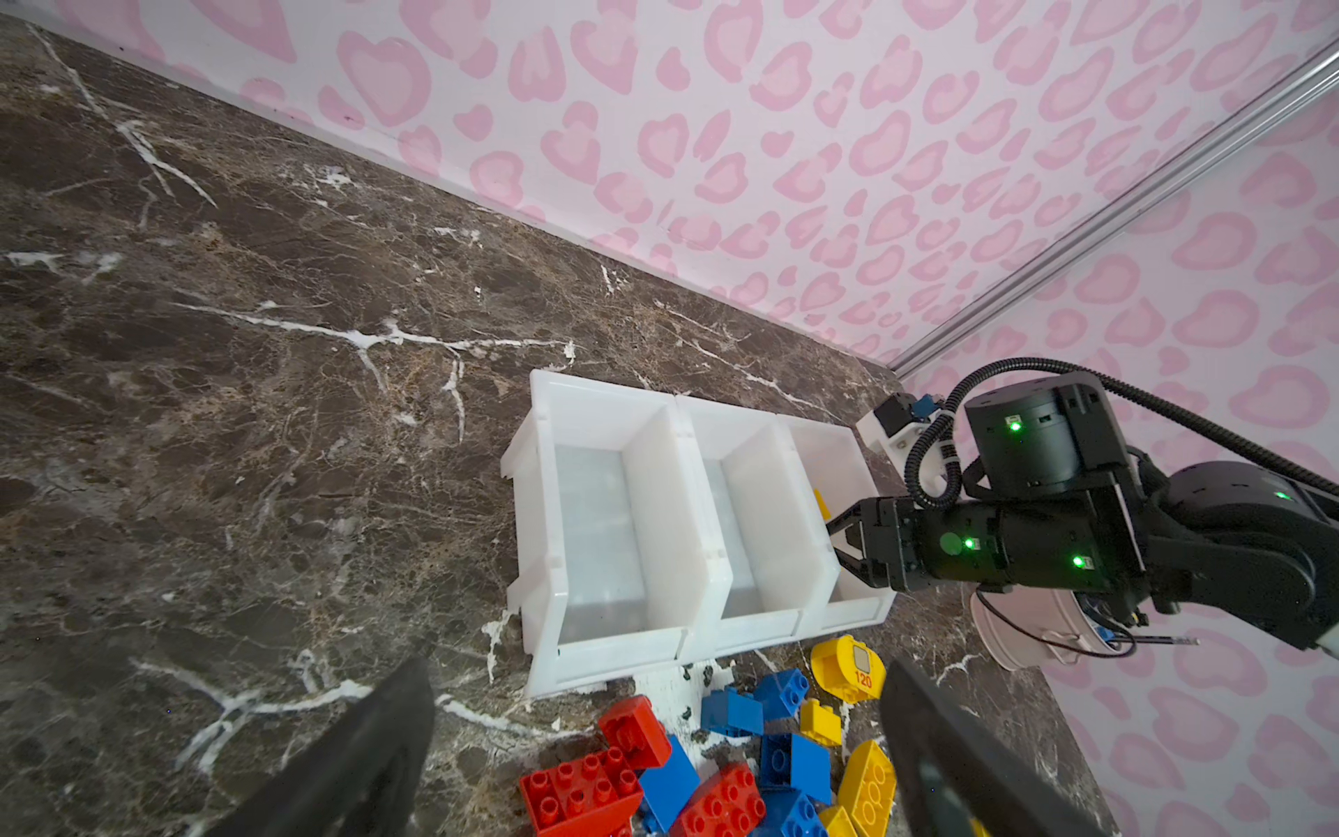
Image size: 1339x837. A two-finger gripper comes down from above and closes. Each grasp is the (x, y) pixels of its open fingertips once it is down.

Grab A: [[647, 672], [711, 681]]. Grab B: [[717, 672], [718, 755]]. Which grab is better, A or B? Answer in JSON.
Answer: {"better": "B", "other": "finger_hits_object"}

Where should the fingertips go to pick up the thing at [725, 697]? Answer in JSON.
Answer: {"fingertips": [[723, 753], [725, 679]]}

